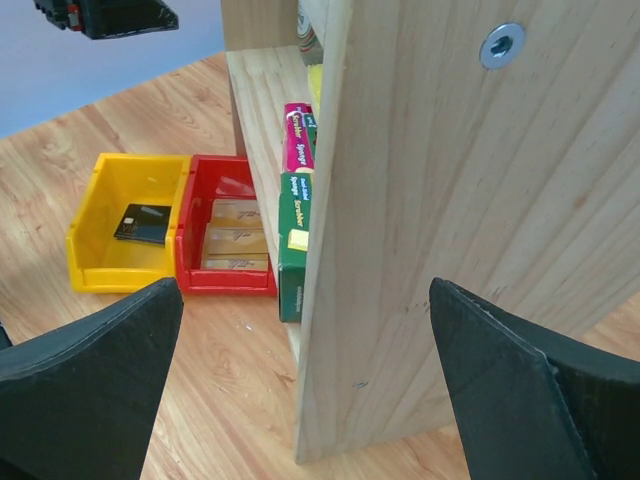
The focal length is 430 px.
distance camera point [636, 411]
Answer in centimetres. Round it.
Around 6 cm.
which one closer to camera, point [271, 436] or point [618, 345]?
Point [271, 436] is nearer the lens.
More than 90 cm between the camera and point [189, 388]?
no
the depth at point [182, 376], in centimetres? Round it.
Maybe 46 cm.
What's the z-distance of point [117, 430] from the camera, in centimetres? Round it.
I'd say 10 cm.
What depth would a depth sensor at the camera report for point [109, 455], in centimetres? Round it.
The camera is 9 cm from point [109, 455].
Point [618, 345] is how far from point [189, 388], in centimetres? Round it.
approx 50 cm
